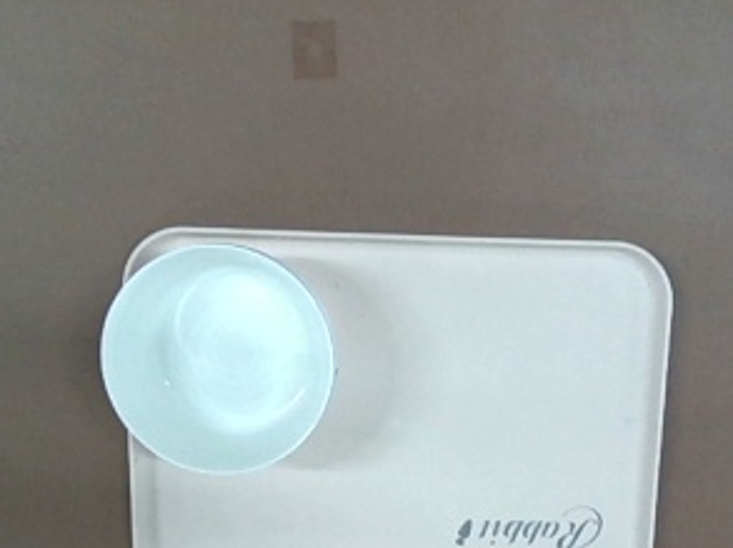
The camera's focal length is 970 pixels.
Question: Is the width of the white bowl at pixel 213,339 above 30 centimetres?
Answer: no

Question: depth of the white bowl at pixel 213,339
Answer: approximately 21.1 inches

